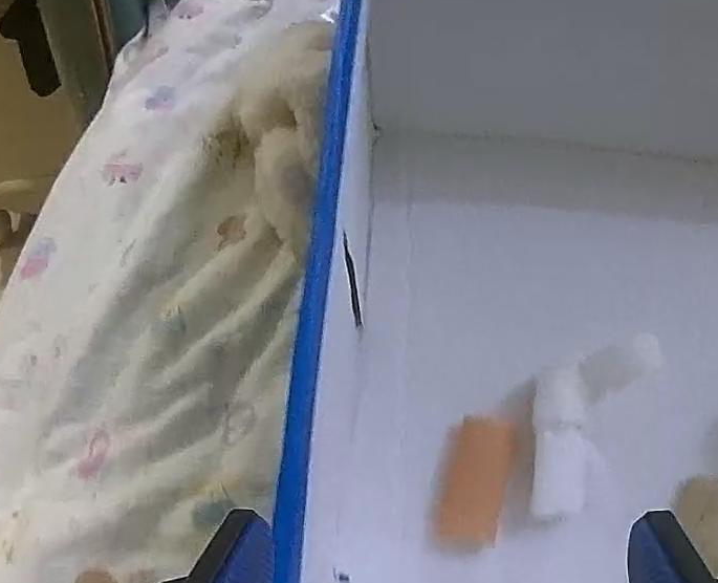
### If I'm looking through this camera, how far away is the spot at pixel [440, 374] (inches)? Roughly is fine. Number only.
11

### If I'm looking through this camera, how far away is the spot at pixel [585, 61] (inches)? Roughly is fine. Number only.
10

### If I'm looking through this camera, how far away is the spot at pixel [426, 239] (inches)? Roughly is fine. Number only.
12

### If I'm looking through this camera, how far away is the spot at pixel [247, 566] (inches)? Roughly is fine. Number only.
4

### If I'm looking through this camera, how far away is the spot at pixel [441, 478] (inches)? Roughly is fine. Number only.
10

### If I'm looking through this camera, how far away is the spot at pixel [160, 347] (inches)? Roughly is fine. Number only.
12

